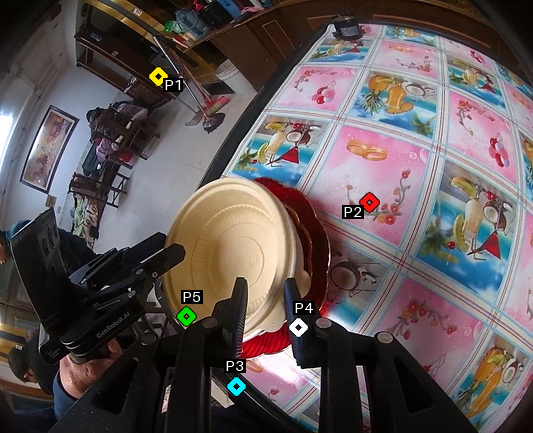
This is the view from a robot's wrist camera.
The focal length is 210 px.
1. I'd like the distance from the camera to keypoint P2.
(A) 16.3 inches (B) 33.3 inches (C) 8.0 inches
C
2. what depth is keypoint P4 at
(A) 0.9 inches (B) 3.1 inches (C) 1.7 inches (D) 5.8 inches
B
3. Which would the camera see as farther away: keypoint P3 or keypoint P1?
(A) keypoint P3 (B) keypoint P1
B
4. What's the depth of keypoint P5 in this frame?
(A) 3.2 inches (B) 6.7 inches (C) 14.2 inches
B
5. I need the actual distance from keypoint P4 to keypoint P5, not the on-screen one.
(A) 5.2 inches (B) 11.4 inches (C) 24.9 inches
A
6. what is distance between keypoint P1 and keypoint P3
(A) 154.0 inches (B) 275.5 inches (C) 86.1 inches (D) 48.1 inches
A
